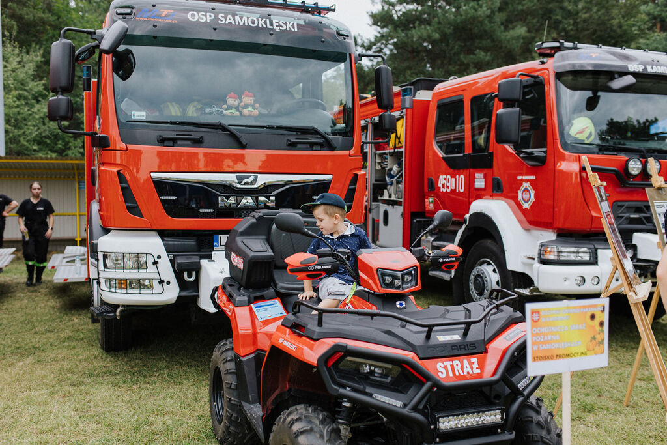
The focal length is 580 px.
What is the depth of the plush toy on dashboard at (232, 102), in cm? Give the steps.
Edges: (231, 92), (231, 115)
Real size ~ 20.4 cm
Apparent size = 115 - 92 = 23 px
Distance from the camera = focal length * real size / apparent size = 580 * 20.4 / 23 = 514.4 cm
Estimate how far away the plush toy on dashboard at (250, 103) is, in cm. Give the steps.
Edges: (246, 90), (246, 116)
Real size ~ 22.3 cm
Apparent size = 116 - 90 = 26 px
Distance from the camera = focal length * real size / apparent size = 580 * 22.3 / 26 = 497.5 cm
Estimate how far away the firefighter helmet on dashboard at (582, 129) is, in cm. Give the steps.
Edges: (568, 132), (595, 132)
Real size ~ 27.0 cm
Apparent size = 595 - 568 = 27 px
Distance from the camera = focal length * real size / apparent size = 580 * 27.0 / 27 = 580.0 cm
